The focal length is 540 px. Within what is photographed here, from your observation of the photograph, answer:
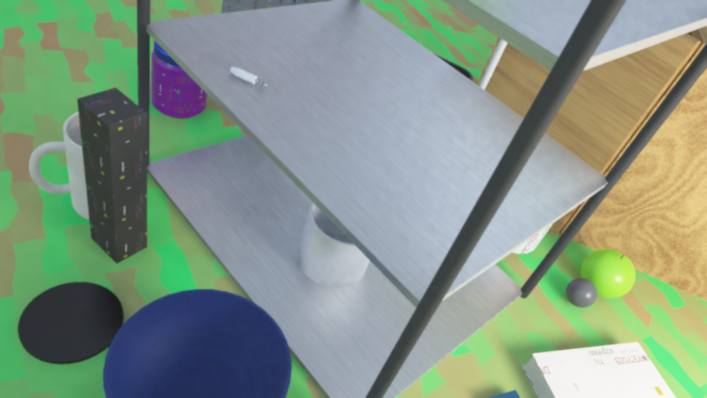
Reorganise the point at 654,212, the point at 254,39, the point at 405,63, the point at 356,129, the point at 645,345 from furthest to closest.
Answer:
the point at 654,212 → the point at 645,345 → the point at 405,63 → the point at 254,39 → the point at 356,129

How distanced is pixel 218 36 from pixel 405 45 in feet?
0.79

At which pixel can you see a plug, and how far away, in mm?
[246,76], 533 mm

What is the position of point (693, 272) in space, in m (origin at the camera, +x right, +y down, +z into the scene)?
(0.500, 0.109, 0.788)

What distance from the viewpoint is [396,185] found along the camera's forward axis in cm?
47.9

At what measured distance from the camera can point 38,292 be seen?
542 millimetres

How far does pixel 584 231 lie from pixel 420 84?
379 mm

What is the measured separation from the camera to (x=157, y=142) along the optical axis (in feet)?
2.46

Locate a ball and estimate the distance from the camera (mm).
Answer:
[581,292], 701 mm

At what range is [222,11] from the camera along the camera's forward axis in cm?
76.2

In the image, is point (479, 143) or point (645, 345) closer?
point (479, 143)

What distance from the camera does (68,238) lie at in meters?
0.60

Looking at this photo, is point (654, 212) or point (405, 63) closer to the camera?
point (405, 63)

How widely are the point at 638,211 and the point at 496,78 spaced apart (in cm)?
28.5

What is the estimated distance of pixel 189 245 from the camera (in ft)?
2.08

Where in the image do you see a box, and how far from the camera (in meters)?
[115, 171], 0.504 meters

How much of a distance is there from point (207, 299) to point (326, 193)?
0.578ft

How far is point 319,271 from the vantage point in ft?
2.03

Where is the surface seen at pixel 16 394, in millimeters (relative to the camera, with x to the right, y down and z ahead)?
(-295, 171, 468)

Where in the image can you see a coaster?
(70, 322)

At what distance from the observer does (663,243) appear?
2.555ft
